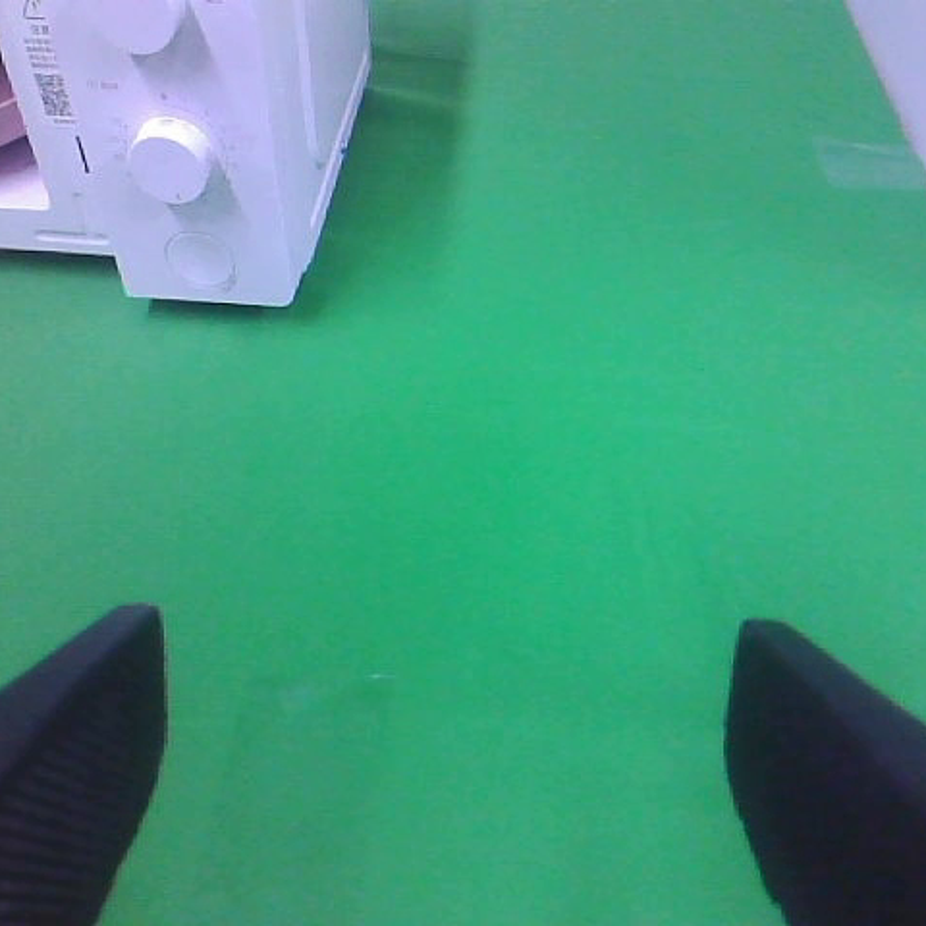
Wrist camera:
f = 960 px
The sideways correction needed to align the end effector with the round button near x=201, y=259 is 5 inches left.
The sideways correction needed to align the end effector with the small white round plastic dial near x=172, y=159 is 5 inches left.
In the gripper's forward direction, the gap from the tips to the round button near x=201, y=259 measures 15 inches.
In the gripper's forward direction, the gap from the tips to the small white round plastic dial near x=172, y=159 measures 14 inches.
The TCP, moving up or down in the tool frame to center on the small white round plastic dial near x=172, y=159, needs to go 1 inch up.
